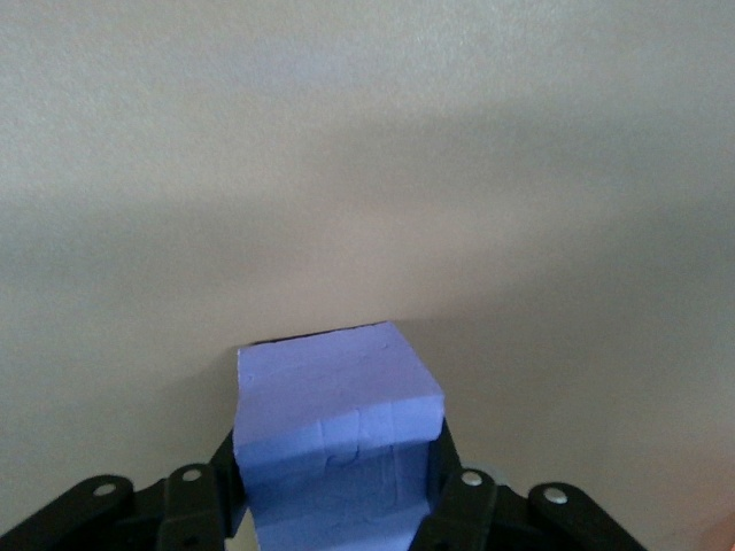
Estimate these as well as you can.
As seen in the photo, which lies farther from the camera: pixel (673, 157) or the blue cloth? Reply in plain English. I can't find the blue cloth in this picture.
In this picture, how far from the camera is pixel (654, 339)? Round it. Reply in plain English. In this image, the depth of pixel (654, 339) is roughly 8 inches.
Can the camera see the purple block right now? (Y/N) Y.
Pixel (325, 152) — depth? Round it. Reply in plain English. The range from the camera to pixel (325, 152) is 6 inches.
